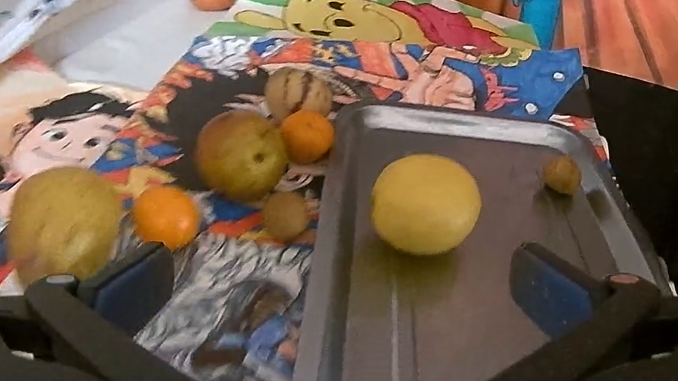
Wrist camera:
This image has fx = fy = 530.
Q1. To bring the small brown nut at (560, 175) into the middle of the view after focusing on the walnut at (299, 92), should I tell the operator to pan right or left?
A1. Right.

Q2. Imagine looking back at the camera from the far side of the scene. Would the small brown nut at (560, 175) be on your left or right compared to the potato-like yellow fruit at (65, 227)?
A2. Left.

Q3. Dragging a cursor across the photo from the left edge to the right edge, which would it pass first, the walnut at (299, 92) or the yellow lemon at (425, 204)?
A3. The walnut.

Q4. To slide the yellow lemon at (425, 204) away from the green apple at (242, 156), which way do I push it, left or right, from the camera's view?
A4. Right.

Q5. Which side edge, left or right, could the potato-like yellow fruit at (65, 227) reach only after the longer sideways trip?
A5. Right.

